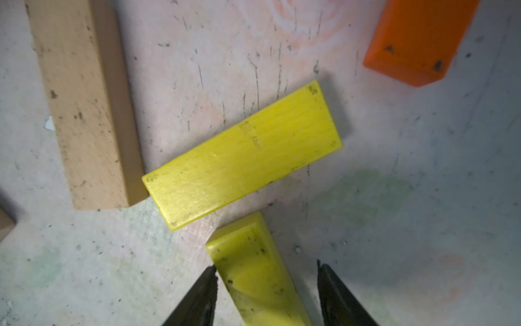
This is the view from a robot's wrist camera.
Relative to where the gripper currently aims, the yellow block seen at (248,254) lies 0.7 cm to the left and 1.6 cm up.
